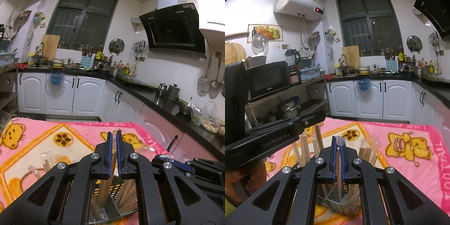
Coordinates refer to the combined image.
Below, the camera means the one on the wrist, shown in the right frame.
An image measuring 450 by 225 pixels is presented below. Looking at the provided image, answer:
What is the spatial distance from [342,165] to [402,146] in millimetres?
410

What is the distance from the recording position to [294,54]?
1.034 m

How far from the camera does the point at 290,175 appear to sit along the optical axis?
60 millimetres

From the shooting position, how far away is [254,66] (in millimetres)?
638

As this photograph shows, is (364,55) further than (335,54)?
No

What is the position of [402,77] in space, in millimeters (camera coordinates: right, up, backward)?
(843, 454, -1128)

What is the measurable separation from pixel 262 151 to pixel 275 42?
161.7 centimetres

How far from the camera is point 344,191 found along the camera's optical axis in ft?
0.757

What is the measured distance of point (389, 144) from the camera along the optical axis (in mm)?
398

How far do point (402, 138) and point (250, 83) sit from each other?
42.60 inches

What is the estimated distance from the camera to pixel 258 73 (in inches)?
25.50

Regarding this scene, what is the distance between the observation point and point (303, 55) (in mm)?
1571

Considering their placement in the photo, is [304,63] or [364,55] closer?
[304,63]

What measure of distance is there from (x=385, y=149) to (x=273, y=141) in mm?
413

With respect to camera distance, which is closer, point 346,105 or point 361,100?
point 361,100

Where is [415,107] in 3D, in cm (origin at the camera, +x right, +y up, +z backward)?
(91.7, 6.1, -100.2)

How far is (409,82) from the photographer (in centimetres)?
110.9
